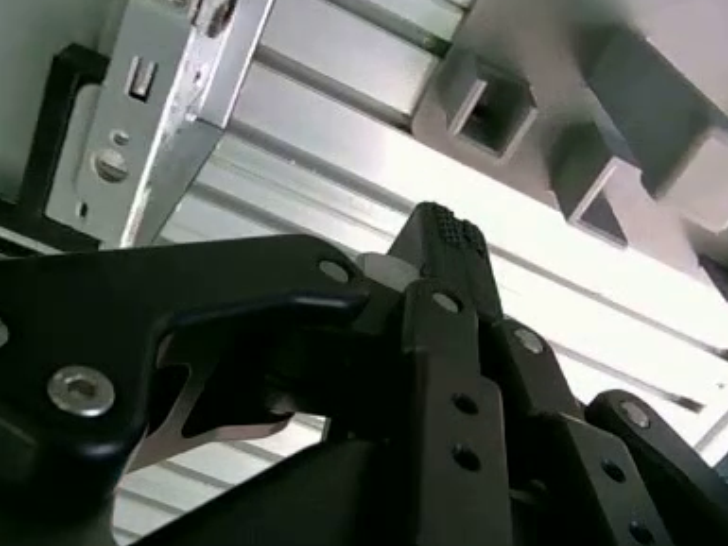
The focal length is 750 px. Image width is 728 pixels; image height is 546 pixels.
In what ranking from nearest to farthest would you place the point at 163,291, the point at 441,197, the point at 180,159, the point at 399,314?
the point at 163,291
the point at 399,314
the point at 180,159
the point at 441,197

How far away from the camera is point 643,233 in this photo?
38.5 cm

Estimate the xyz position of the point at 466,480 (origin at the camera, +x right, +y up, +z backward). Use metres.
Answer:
(0.011, -0.022, -0.079)

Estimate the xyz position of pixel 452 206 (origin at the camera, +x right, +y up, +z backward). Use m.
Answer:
(0.047, 0.034, -0.391)

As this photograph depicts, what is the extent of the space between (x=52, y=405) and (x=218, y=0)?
149 mm

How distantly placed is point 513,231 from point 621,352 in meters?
0.105

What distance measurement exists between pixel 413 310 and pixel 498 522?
4.4 centimetres

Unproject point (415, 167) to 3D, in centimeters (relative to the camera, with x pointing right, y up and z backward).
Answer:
(2.6, 5.3, -38.1)

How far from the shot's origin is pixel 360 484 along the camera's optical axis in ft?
0.272

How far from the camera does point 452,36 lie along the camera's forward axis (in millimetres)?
347

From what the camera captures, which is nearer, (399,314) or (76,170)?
(399,314)

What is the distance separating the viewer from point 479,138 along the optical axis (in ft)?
1.085

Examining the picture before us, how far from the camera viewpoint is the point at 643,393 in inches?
17.53

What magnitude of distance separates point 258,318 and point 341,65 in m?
0.276

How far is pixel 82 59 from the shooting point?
7.69 inches

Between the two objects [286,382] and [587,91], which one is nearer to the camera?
[286,382]

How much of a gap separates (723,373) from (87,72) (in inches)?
15.24

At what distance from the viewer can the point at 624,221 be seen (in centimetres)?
38.2

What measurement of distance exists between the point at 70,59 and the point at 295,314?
0.124 meters

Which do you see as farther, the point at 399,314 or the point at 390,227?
the point at 390,227

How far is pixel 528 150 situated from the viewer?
0.367m

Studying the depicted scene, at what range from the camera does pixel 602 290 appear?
0.410 m

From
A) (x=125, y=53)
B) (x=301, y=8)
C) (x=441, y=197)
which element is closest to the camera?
(x=125, y=53)
